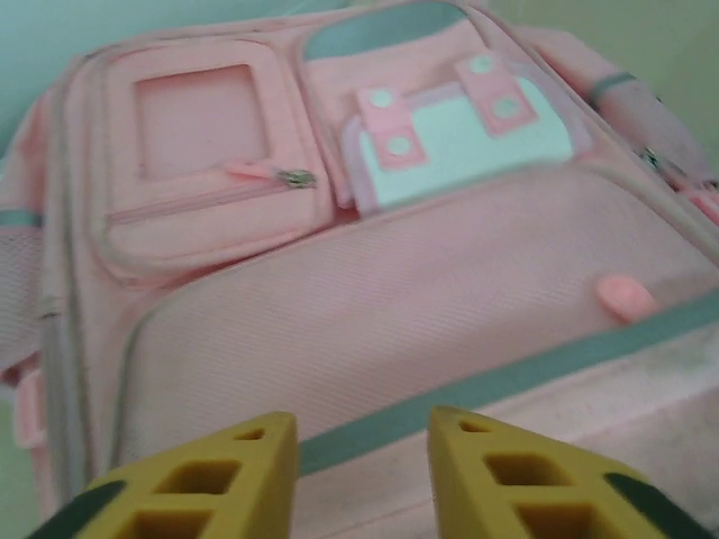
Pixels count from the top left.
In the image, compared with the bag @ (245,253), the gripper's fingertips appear lower.
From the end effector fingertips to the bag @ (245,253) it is 13.9 centimetres.
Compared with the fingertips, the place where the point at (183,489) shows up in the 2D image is lower.
